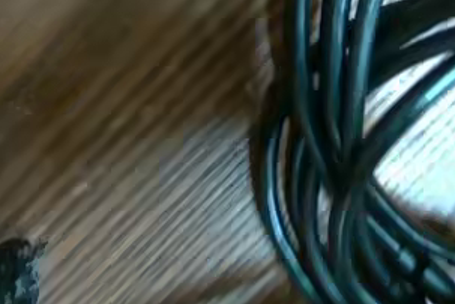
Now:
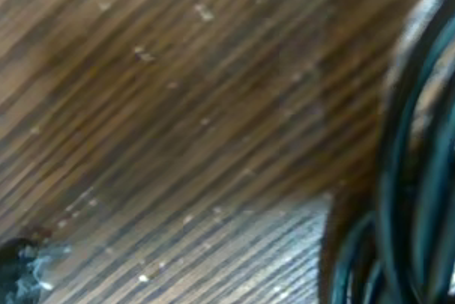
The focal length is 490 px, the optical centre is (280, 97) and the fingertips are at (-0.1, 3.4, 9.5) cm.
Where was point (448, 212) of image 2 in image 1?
[350, 73]
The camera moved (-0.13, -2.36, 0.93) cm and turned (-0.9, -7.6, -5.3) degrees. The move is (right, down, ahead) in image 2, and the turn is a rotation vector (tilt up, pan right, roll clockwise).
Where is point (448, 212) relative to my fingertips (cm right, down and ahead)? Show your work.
In image 1: (350, 73)
Lens distortion: small
Without the rotation = (350, 73) rotated by (0.9, 7.6, 5.3) degrees = (420, 74)
Parallax in y = 74 - 212 = -138 px
Pixels from centre = 74 - 97 = -23 px
Depth = (focal length × move down - pixels from centre × move ahead) / parallax = (490 × (-2.36) - (-23) × 0.93) / (-138) = (-1156.4 - (-21.39)) / (-138) = -1135.01 / (-138) = 8.2 cm
Right of the camera = (x - centre x) × depth / focal length = (448 - 280) × 8.2 / 490 = 2.8 cm
Down from the camera = (y - centre y) × depth / focal length = (212 - 97) × 8.2 / 490 = 1.9 cm
Offset = (right, down, depth) - fingertips = (2.8, 1.9, 8.2) - (-0.1, 3.4, 9.5) = (2.9, -1.5, -1.3) cm
Is that point where the fingertips would close? no
